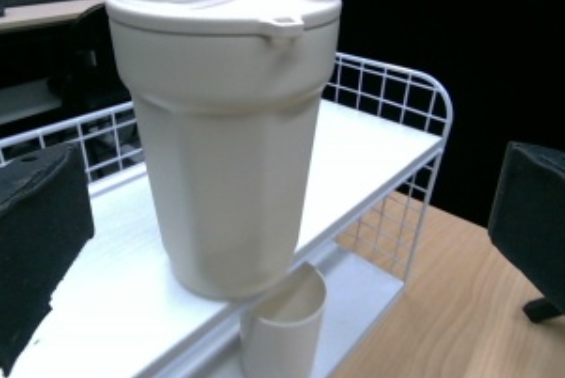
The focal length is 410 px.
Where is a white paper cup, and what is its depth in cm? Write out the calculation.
Location: (276, 352)
Opposite edges: (243, 319), (317, 333)
Apparent span = sqrt((317 - 243)^2 + (333 - 319)^2) = 75 px
Real span ≈ 5.8 cm
Depth = focal length * real span / apparent span = 410 * 5.8 / 75 = 31.7 cm
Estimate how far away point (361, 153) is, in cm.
34.3
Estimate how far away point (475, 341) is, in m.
0.422
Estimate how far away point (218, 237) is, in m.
0.179
